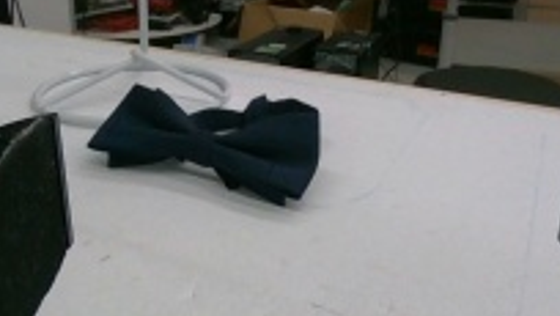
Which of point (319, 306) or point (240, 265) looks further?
point (240, 265)

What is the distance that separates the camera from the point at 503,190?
285 mm

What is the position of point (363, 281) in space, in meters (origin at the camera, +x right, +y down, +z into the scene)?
(0.030, 0.044, 0.219)

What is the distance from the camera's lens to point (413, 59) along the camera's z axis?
3.005 meters

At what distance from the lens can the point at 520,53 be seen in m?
1.857

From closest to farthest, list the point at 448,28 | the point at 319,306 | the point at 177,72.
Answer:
1. the point at 319,306
2. the point at 177,72
3. the point at 448,28

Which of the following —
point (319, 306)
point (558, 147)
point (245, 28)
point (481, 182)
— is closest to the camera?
point (319, 306)

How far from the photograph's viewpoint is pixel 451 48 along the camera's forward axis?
1.863m

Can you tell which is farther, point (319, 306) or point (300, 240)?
point (300, 240)

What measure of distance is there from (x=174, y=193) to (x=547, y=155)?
19.7 centimetres

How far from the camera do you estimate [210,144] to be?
0.290 m

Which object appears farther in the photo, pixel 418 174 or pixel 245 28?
pixel 245 28

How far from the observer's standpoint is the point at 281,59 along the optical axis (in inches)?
65.83

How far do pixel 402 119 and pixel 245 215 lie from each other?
153 mm

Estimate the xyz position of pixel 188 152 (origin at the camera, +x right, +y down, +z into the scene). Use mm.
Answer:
(-46, -3, 294)

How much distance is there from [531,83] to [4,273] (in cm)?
129.9

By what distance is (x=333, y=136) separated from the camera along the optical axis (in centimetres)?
35.2

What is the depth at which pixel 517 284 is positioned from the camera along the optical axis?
8.55 inches

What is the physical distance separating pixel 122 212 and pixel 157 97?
0.077 meters

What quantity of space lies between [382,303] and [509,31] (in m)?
1.798

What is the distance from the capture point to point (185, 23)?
3.043 metres

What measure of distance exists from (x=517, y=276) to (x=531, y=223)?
42 millimetres

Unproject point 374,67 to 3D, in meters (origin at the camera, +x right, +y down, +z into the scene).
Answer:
(0.310, -0.301, 1.971)
